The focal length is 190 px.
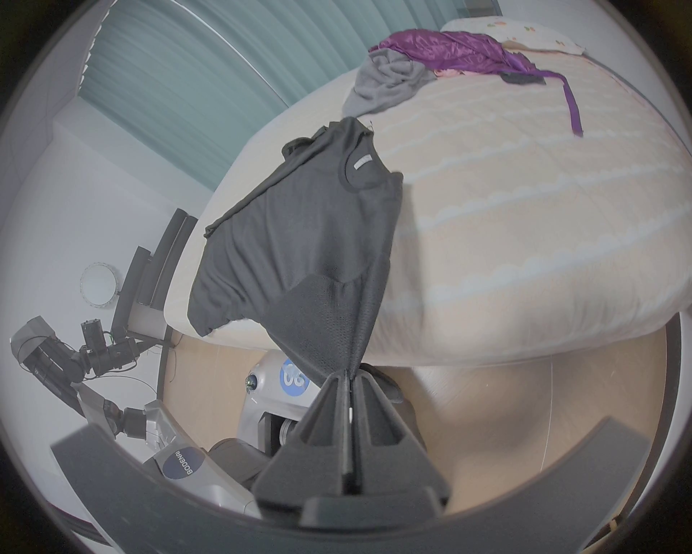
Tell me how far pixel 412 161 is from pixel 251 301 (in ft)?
1.046

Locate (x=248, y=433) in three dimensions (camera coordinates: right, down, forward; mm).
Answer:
(-283, 456, 407)

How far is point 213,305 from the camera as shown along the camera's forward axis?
350 millimetres

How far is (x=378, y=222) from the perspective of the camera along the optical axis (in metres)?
0.195

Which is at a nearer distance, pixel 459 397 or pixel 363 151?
pixel 363 151

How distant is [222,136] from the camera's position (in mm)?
1425

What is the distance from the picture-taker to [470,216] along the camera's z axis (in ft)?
0.512

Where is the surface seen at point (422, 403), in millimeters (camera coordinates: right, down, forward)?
(216, 356, 441)

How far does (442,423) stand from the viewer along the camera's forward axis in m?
0.390

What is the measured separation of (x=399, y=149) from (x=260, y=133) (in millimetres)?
1316

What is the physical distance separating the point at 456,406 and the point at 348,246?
51.5 centimetres

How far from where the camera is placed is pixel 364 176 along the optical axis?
9.87 inches

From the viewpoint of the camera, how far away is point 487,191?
154 millimetres

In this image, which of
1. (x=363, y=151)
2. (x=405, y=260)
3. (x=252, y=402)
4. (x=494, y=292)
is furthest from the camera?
(x=252, y=402)

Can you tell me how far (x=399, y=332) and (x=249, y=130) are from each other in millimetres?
2147

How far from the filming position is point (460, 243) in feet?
0.503

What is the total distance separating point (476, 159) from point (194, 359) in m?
1.946

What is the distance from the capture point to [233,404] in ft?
2.648

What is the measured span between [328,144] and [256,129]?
68.73 inches

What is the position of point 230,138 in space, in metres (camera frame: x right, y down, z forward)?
(-1.182, -1.421, 1.457)

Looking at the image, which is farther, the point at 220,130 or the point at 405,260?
the point at 220,130

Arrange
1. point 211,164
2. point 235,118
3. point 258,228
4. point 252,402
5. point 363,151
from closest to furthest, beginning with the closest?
point 363,151 → point 258,228 → point 252,402 → point 235,118 → point 211,164

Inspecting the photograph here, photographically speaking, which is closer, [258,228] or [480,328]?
[480,328]
